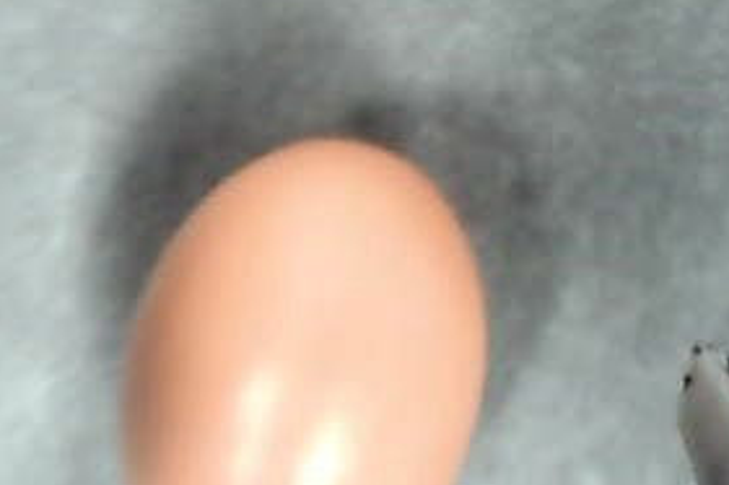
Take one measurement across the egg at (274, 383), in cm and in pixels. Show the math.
True span ~ 4.3 cm
Edges: (129, 371), (478, 400)
Span in pixels = sqrt((478 - 129)**2 + (400 - 371)**2) = 350 px
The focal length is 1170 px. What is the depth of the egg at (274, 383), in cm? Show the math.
Depth = focal length * true span / span in pixels = 1170 * 4.3 / 350 = 14.4 cm
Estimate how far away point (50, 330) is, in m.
0.170
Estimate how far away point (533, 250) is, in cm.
16.3
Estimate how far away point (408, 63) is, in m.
0.166
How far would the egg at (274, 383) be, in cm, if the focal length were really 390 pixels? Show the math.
Depth = focal length * true span / span in pixels = 390 * 4.3 / 350 = 4.8 cm
